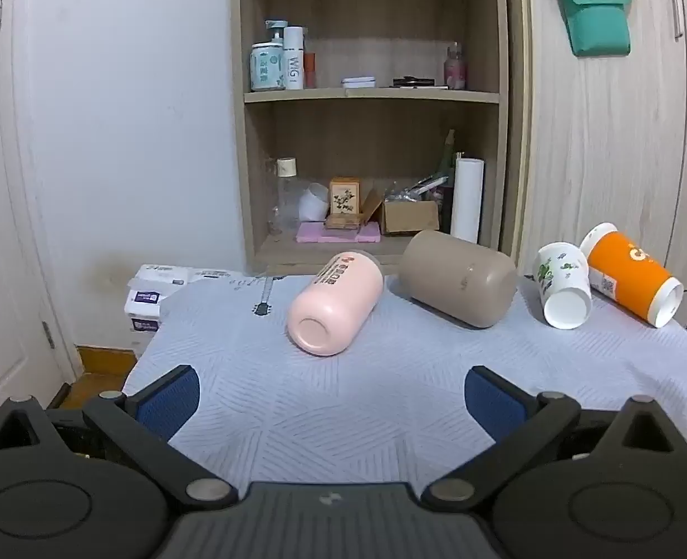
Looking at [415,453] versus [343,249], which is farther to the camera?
[343,249]

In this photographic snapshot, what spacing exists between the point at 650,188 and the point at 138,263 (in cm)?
137.7

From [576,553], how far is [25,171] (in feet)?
4.897

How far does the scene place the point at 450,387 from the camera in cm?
31.3

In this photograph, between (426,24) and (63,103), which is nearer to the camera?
(426,24)

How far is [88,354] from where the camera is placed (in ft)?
4.428

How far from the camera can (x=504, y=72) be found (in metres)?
0.636

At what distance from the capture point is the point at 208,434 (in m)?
0.262

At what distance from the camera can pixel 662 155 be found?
609mm

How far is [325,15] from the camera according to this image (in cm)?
83.4

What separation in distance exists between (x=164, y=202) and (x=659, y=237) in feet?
4.152

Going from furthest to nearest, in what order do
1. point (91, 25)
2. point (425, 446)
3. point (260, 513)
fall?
1. point (91, 25)
2. point (425, 446)
3. point (260, 513)

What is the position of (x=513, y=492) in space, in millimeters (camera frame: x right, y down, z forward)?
(28, 35, 57)

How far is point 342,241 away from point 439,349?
1.699ft

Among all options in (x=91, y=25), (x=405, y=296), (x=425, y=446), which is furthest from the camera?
(x=91, y=25)

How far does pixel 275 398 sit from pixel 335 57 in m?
0.840

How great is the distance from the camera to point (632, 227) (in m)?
0.674

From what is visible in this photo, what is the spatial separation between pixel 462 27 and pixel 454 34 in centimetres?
3.0

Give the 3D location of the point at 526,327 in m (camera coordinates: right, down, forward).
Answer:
(0.184, 0.049, 0.389)

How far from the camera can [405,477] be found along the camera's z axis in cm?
23.2

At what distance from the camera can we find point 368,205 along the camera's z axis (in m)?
0.952

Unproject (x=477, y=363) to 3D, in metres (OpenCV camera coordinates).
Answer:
(0.116, 0.072, 0.341)
